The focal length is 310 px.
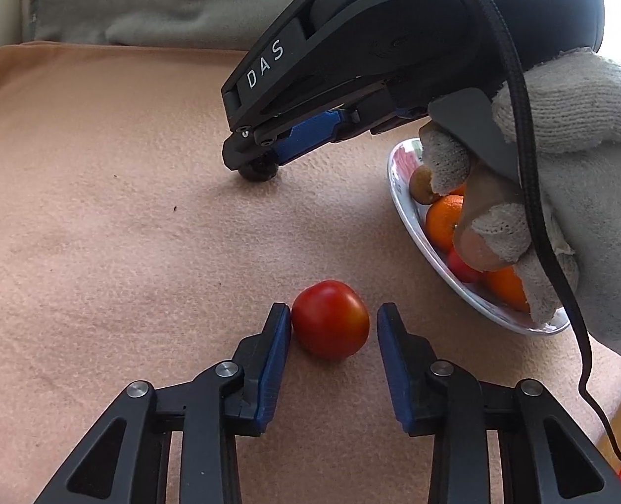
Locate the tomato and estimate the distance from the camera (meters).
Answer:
(331, 319), 0.115 meters

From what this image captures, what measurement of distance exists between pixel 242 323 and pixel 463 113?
119 millimetres

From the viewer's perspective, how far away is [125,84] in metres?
0.204

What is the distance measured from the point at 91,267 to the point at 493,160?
172 mm

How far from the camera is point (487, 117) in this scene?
0.244 ft

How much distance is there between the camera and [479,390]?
6.5 cm

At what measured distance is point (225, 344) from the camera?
121 mm

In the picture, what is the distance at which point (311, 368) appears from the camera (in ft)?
0.406

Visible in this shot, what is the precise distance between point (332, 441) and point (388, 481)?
0.104 feet

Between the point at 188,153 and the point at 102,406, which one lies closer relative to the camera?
the point at 102,406

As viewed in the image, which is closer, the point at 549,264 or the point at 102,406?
the point at 549,264

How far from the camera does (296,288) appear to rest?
5.80 inches

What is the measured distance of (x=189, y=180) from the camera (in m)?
0.169

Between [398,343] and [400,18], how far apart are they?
9.2 cm

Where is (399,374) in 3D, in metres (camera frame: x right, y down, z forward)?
(0.025, 0.036, 0.081)

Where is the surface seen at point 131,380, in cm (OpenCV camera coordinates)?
(-7.3, 5.2, 10.0)

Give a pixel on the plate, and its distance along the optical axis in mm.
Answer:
(440,262), 139 mm

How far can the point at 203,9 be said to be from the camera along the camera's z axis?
8.45 inches

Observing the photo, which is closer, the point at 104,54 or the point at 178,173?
the point at 178,173
